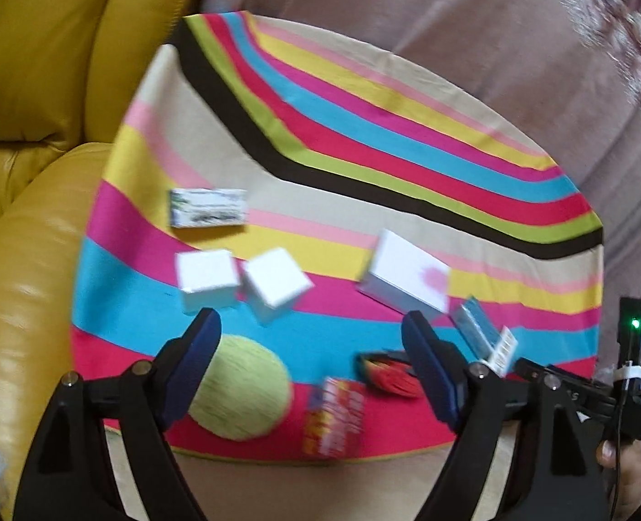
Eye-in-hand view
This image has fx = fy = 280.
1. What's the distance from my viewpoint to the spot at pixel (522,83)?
It's roughly 0.422 m from the lens.
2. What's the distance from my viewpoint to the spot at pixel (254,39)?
It's roughly 0.351 m from the lens.
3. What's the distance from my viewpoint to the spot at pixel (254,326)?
It's roughly 0.215 m from the lens.
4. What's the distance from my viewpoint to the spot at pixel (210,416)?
It's roughly 0.152 m from the lens.
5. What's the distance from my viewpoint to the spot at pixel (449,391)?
It's roughly 0.065 m from the lens.
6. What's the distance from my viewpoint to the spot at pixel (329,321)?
It's roughly 0.240 m from the lens.
